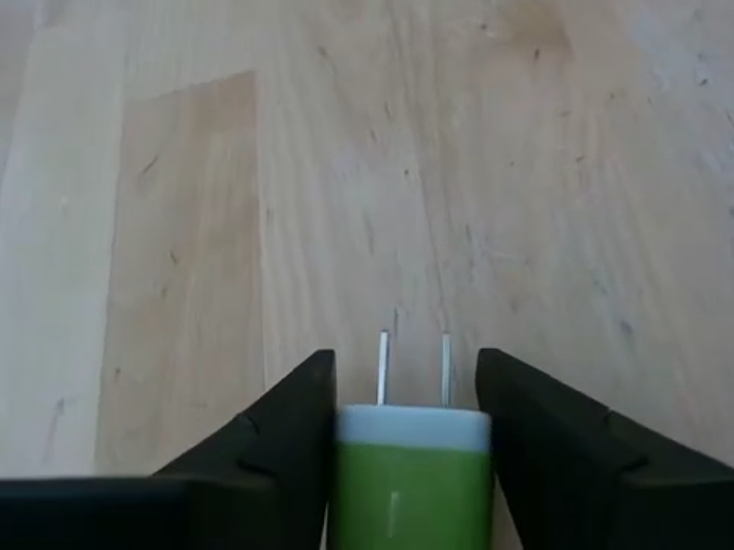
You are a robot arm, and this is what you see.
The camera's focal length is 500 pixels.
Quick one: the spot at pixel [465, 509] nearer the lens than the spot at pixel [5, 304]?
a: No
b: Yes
b
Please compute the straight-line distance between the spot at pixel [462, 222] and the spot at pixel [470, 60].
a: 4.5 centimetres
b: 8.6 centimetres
a
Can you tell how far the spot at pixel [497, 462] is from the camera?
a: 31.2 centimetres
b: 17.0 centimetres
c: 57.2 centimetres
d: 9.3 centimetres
d
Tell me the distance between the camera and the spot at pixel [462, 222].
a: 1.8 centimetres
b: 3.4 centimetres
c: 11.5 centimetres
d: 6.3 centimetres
c
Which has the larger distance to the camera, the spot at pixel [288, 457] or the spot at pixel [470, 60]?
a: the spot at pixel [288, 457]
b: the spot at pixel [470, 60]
b
